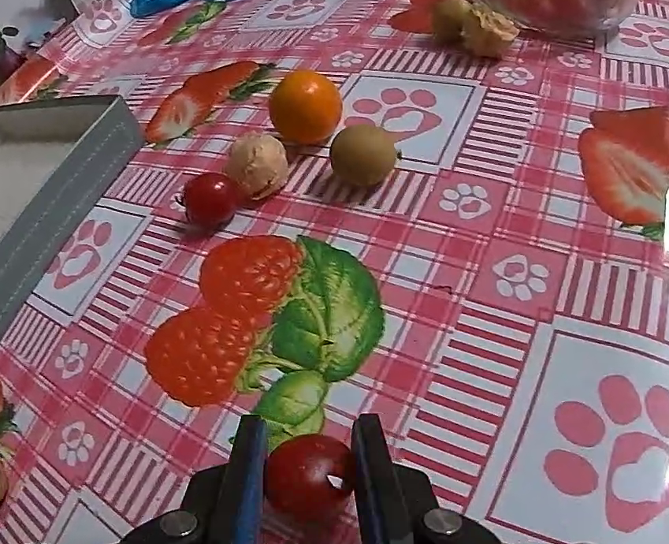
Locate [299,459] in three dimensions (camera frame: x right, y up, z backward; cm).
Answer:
(-0.8, -4.3, -10.7)

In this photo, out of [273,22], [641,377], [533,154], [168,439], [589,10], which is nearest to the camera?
[641,377]

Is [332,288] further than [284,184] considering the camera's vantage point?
No

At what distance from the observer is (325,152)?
8.71 inches

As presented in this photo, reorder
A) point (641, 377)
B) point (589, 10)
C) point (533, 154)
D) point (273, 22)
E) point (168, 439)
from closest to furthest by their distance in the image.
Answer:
1. point (641, 377)
2. point (168, 439)
3. point (533, 154)
4. point (589, 10)
5. point (273, 22)

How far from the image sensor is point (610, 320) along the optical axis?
139 millimetres

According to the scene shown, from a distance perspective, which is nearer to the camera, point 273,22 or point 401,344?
point 401,344

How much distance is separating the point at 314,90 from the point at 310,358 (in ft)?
0.388

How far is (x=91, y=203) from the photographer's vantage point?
247 mm

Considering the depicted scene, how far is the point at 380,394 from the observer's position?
14.6cm

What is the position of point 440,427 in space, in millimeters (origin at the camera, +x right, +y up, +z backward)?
(32, -45, -135)

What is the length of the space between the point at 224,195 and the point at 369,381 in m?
0.100

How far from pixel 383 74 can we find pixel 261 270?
13.6 centimetres

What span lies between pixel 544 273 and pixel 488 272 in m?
0.020

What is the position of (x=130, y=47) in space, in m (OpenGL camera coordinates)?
(-0.190, 0.218, -0.399)

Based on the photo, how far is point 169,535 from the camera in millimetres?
67

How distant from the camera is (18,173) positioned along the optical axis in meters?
0.305

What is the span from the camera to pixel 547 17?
0.738ft

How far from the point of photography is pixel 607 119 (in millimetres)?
191

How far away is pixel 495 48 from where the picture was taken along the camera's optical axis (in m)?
0.226

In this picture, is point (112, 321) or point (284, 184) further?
point (284, 184)

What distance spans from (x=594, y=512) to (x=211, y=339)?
5.58 inches

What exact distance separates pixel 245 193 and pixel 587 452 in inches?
6.46
